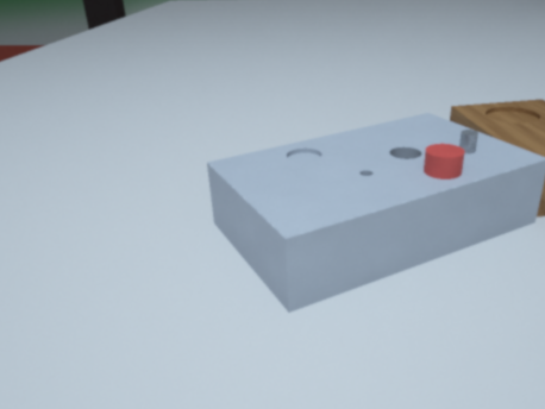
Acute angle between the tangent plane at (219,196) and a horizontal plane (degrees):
90
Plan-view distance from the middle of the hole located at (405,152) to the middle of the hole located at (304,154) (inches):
2.6
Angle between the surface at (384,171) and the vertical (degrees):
90
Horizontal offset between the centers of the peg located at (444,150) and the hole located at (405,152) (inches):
1.4
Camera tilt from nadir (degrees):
63
